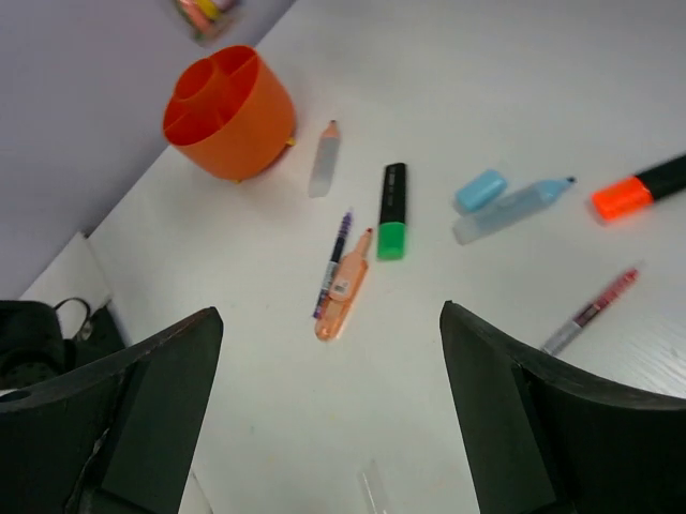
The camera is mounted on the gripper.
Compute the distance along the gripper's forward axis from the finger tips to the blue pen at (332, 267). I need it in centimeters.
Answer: 18.2 cm more.
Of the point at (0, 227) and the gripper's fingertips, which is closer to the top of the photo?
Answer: The point at (0, 227) is closer to the top edge than the gripper's fingertips.
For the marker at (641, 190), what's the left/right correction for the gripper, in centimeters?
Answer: 22.5 cm to the right, roughly.
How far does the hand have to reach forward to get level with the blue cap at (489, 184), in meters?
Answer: Approximately 0.205 m.
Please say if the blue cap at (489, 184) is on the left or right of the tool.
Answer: Pretty sure it's right.
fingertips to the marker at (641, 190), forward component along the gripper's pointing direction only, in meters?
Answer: Around 0.156 m forward.
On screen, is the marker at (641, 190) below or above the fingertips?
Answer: The marker at (641, 190) appears above the fingertips in the camera image.
